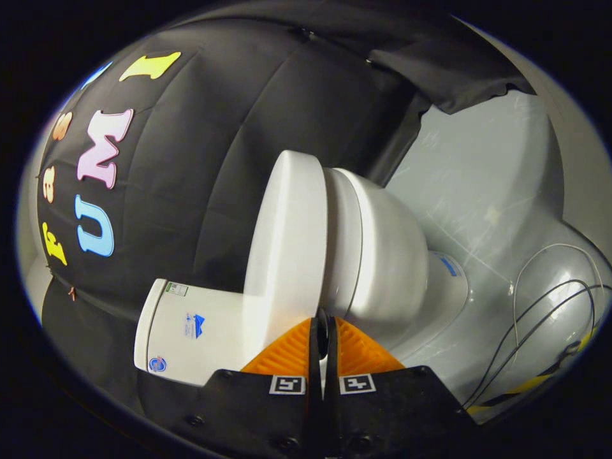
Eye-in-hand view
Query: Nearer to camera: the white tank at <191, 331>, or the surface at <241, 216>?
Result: the white tank at <191, 331>
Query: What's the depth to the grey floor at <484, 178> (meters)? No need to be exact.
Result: Its depth is about 0.37m.
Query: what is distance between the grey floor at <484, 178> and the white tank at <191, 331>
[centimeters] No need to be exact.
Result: Roughly 81cm.
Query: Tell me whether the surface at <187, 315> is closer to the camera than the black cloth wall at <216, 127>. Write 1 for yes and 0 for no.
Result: 1
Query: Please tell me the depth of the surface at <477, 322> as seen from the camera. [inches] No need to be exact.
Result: Depth: 11in.
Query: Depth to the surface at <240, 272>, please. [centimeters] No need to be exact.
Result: Roughly 82cm from the viewpoint.
